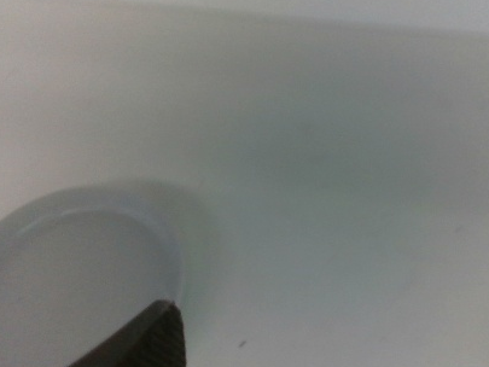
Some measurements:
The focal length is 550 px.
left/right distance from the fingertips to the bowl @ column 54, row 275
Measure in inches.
Left 8.7 in.
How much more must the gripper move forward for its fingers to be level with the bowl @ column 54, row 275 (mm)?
296 mm.
